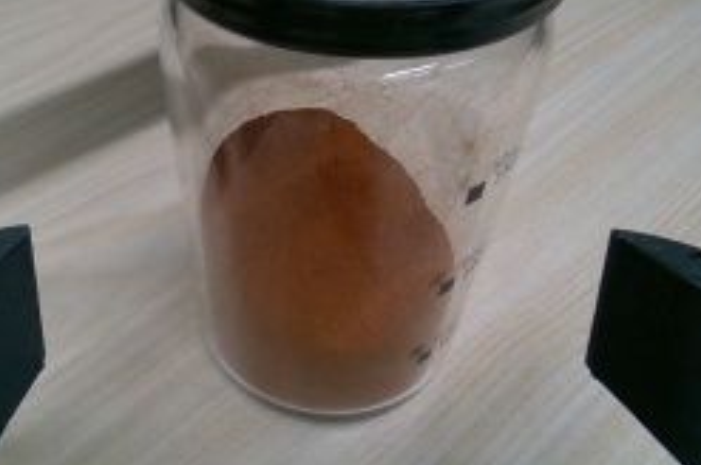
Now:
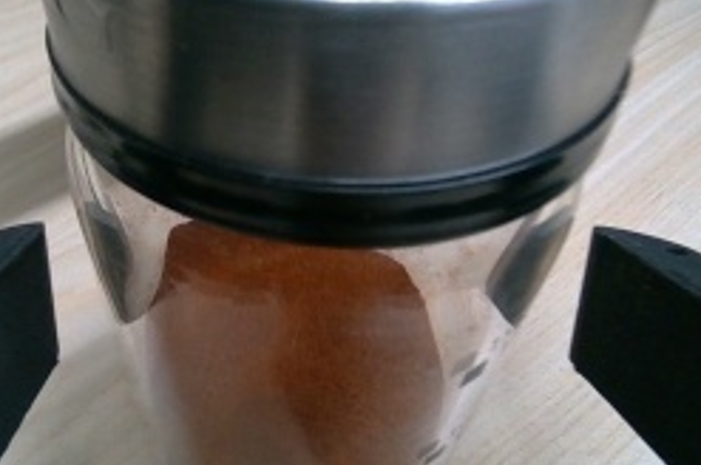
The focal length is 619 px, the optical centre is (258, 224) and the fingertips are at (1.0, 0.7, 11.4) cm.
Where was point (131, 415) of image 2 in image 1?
[189, 306]
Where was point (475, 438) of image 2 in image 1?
[481, 321]
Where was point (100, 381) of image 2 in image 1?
[160, 283]
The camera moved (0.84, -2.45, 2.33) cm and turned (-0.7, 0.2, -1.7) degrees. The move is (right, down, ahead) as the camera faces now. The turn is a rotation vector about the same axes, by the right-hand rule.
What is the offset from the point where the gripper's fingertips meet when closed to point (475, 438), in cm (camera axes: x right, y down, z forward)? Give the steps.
In image 1: (481, 321)
Lens distortion: small
Corrected for the turn = (481, 321) rotated by (0.7, -0.2, 1.7) degrees = (475, 320)
Disparity in y = 320 - 438 = -118 px
Pixels from centre = 320 - 224 = 96 px
Depth = (focal length · move down - pixels from centre · move ahead) / disparity = (619 · (-2.45) - 96 · 2.33) / (-118) = (-1516.55 - 223.68) / (-118) = -1740.23 / (-118) = 14.7 cm
Right of the camera = (x - centre x) · depth / focal length = (475 - 258) · 14.7 / 619 = 5.2 cm
Down from the camera = (y - centre y) · depth / focal length = (438 - 224) · 14.7 / 619 = 5.1 cm
Offset = (right, down, depth) - fingertips = (5.2, 5.1, 14.7) - (1.0, 0.7, 11.4) = (4.2, 4.4, 3.3) cm
Is that point where the fingertips would close? no
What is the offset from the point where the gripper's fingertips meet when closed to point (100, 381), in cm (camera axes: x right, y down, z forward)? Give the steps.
In image 1: (160, 283)
Lens distortion: small
Corrected for the turn = (160, 283) rotated by (0.7, -0.2, 1.7) degrees = (156, 272)
Disparity in y = 272 - 381 = -109 px
Pixels from centre = 272 - 224 = 48 px
Depth = (focal length · move down - pixels from centre · move ahead) / disparity = (619 · (-2.45) - 48 · 2.33) / (-109) = (-1516.55 - 111.84) / (-109) = -1628.39 / (-109) = 14.9 cm
Right of the camera = (x - centre x) · depth / focal length = (100 - 258) · 14.9 / 619 = -3.8 cm
Down from the camera = (y - centre y) · depth / focal length = (381 - 224) · 14.9 / 619 = 3.8 cm
Offset = (right, down, depth) - fingertips = (-3.8, 3.8, 14.9) - (1.0, 0.7, 11.4) = (-4.8, 3.1, 3.5) cm
Is that point where the fingertips would close? no
